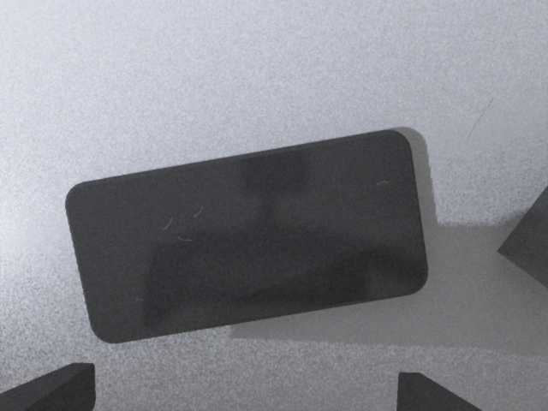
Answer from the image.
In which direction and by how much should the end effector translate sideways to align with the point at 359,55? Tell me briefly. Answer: 0.044m right.
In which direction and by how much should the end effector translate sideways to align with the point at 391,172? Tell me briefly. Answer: 0.056m right.
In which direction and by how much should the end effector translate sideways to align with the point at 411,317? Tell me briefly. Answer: 0.068m right.
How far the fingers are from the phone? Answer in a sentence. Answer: The phone is 0.056m away.
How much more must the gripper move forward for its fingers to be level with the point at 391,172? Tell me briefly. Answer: Roughly 0.035m ahead of the tips.
